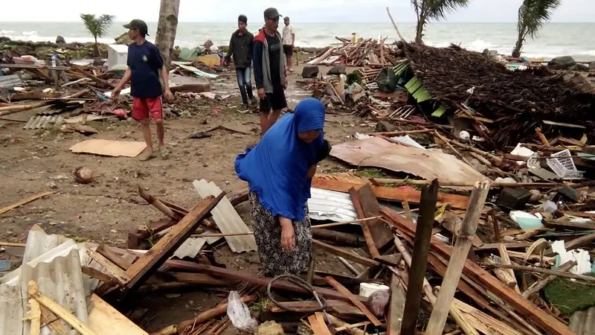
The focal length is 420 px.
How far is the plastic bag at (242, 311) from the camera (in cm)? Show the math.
Edges: (229, 293), (253, 332)
Actual size ~ 34.6 cm
Apparent size = sqrt((253 - 229)**2 + (332 - 293)**2) = 46 px
Distance = focal length * actual size / apparent size = 420 * 34.6 / 46 = 315.9 cm
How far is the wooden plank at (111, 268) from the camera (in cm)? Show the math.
Edges: (88, 249), (128, 281)
Actual size ~ 37.9 cm
Apparent size = sqrt((128 - 88)**2 + (281 - 249)**2) = 51 px
Distance = focal length * actual size / apparent size = 420 * 37.9 / 51 = 312.1 cm
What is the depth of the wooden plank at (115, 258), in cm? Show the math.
Edges: (97, 246), (129, 267)
Actual size ~ 28.9 cm
Apparent size = sqrt((129 - 97)**2 + (267 - 246)**2) = 38 px
Distance = focal length * actual size / apparent size = 420 * 28.9 / 38 = 319.4 cm
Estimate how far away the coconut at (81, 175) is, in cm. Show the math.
Edges: (71, 174), (92, 174)
Actual size ~ 28.3 cm
Apparent size = 92 - 71 = 21 px
Distance = focal length * actual size / apparent size = 420 * 28.3 / 21 = 566.0 cm
